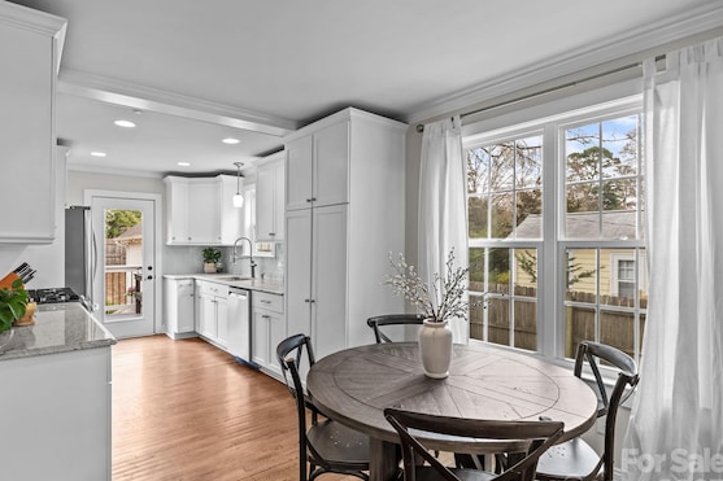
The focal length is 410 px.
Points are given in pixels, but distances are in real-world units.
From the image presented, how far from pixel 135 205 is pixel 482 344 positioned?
17.5 ft

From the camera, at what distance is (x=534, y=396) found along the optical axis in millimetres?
1622

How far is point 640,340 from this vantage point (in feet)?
7.92

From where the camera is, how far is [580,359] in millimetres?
2099

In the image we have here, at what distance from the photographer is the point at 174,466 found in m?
2.45

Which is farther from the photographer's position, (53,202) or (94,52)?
(94,52)

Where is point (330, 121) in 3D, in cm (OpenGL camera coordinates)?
(-25, 95, -330)

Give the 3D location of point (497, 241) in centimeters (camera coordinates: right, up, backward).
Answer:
(98, -1, -304)

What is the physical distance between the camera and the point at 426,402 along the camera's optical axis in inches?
60.6

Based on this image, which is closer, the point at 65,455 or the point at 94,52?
the point at 65,455

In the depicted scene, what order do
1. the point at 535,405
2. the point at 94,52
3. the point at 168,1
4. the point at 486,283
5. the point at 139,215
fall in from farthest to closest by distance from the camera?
the point at 139,215 → the point at 486,283 → the point at 94,52 → the point at 168,1 → the point at 535,405

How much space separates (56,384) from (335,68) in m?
2.28

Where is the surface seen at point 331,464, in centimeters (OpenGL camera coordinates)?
(-13, -93, -169)

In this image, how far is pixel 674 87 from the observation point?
2.12 meters

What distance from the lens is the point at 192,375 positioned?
13.9ft

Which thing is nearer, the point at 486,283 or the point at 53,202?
the point at 53,202

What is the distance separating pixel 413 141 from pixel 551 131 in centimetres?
109

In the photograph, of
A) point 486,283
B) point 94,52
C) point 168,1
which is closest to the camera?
point 168,1

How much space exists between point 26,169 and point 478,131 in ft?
8.88

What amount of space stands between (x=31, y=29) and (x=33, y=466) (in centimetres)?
194

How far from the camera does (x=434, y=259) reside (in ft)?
10.3

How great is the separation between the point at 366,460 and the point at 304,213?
2308mm

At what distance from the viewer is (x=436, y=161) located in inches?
124
